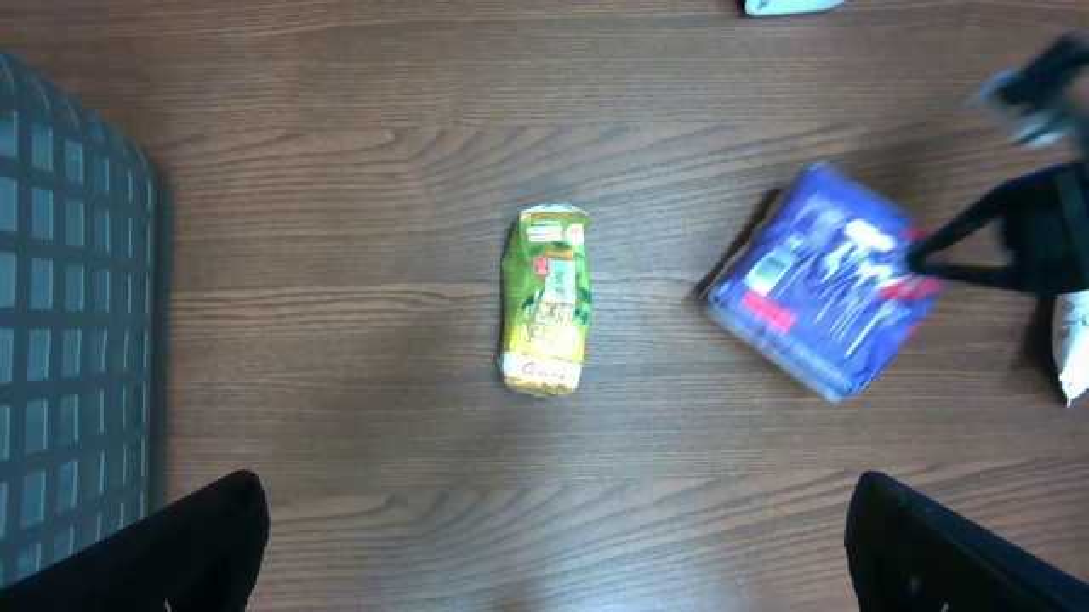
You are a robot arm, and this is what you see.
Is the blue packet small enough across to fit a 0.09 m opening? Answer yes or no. no
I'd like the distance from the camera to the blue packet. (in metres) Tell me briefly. The blue packet sits 0.372 m from the camera.
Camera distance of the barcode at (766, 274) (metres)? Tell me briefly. The distance from the camera to the barcode at (766, 274) is 0.376 m.
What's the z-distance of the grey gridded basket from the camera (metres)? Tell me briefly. In camera coordinates, the grey gridded basket has a depth of 0.328 m.
